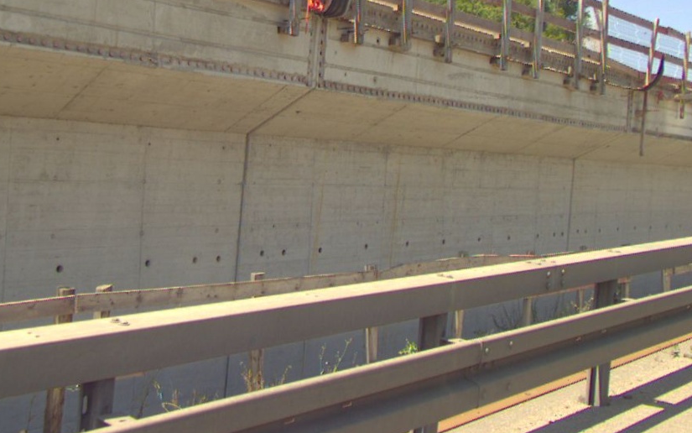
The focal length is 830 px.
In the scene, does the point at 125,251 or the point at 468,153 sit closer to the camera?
the point at 125,251

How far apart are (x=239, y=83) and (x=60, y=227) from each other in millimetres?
2465

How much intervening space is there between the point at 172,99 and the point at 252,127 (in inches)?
69.3

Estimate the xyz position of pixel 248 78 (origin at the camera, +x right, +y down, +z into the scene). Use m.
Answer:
(-1.06, -1.45, 9.06)

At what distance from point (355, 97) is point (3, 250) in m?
4.89

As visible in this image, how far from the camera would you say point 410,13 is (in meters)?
11.0

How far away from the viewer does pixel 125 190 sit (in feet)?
29.7

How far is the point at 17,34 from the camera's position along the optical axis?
671cm

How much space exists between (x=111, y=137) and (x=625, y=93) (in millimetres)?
11735

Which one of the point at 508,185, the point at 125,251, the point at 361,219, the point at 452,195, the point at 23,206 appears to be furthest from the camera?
the point at 508,185

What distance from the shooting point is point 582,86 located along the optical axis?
15.6 meters

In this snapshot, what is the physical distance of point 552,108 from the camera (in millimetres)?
14938

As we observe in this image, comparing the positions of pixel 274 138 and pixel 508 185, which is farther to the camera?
pixel 508 185

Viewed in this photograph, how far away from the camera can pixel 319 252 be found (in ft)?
38.9

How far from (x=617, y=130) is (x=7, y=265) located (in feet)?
42.9

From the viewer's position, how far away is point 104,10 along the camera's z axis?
24.3 feet

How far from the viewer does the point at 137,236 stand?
30.2ft

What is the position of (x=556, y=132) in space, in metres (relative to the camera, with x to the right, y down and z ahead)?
(3.71, -1.49, 16.07)

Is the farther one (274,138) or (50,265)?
(274,138)

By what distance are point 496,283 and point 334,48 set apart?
7.27 meters

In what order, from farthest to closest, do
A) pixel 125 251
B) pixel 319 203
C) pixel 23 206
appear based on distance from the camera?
pixel 319 203 → pixel 125 251 → pixel 23 206

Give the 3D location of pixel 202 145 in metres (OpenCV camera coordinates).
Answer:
(-1.72, -0.82, 9.91)

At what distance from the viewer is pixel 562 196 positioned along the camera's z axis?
17911mm
